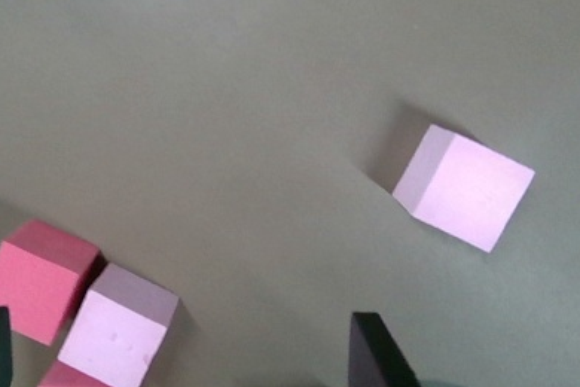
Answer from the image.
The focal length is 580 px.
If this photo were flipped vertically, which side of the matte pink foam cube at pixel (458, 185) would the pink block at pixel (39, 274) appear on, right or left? left
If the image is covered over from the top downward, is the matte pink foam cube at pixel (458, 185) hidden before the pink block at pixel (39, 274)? yes
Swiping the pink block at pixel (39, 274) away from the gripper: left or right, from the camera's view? left
